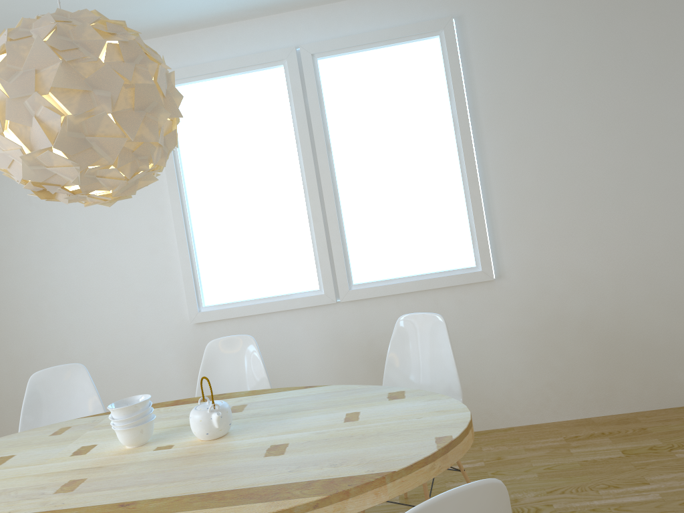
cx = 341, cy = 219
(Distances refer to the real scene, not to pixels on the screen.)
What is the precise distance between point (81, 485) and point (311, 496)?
805mm

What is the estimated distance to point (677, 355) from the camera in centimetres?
345

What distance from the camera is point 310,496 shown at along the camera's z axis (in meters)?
1.51

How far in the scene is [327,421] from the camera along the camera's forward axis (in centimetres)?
204

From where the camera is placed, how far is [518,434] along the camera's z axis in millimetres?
3436

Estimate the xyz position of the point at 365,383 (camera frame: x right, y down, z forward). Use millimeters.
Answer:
(146, 1007, 3633)

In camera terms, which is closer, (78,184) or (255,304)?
(78,184)

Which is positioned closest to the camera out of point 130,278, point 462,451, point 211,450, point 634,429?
point 462,451

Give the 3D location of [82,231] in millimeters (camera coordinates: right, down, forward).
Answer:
(-1663, 79, 3787)

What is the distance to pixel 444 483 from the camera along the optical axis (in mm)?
2992

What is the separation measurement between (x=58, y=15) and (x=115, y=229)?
214 centimetres

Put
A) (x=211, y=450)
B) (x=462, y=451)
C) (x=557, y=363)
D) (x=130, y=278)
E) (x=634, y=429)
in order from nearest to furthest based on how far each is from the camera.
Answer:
(x=462, y=451), (x=211, y=450), (x=634, y=429), (x=557, y=363), (x=130, y=278)

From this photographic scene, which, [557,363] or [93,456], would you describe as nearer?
[93,456]

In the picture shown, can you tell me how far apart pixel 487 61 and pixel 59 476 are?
9.78 feet

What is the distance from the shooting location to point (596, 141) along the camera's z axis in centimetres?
347

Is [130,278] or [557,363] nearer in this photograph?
[557,363]

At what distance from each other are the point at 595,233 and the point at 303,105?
6.21 feet

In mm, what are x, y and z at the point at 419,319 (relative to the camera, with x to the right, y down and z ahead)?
(373, 481, 2830)

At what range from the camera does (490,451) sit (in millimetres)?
3275

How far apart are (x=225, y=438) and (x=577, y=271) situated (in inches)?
92.6

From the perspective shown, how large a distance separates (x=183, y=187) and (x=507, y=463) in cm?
244

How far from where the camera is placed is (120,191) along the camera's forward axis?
6.41 ft

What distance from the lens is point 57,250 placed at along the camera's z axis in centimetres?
381
